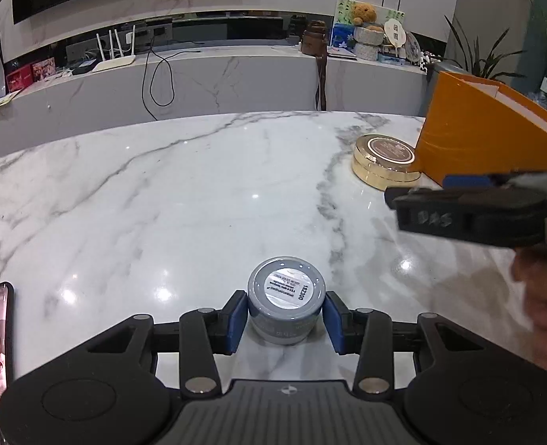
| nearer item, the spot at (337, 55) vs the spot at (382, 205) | The spot at (382, 205) |
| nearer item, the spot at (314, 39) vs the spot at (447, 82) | The spot at (447, 82) |
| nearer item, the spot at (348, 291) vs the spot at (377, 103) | The spot at (348, 291) |
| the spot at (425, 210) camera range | 12.5 centimeters |
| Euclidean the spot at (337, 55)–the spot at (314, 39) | 14.8 centimeters |
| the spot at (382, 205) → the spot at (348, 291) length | 10.5 centimeters |
